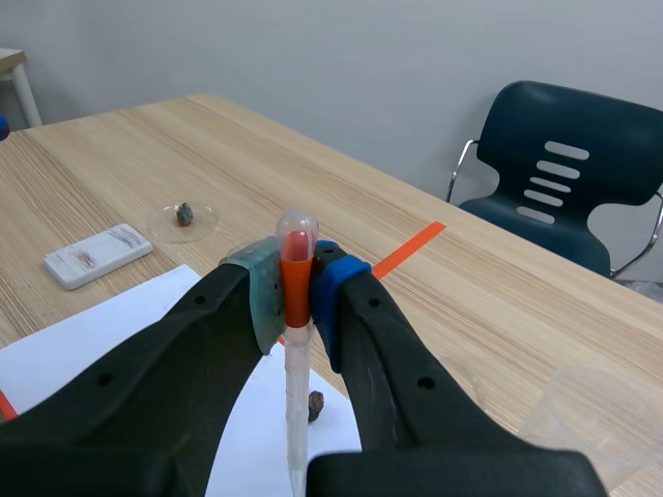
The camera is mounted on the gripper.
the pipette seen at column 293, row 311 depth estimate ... 11 centimeters
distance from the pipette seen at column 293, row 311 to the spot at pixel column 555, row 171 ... 114 centimeters
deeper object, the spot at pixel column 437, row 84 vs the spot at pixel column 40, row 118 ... the spot at pixel column 40, row 118
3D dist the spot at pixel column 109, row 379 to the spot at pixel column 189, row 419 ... 2 centimeters
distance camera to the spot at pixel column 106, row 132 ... 74 centimeters
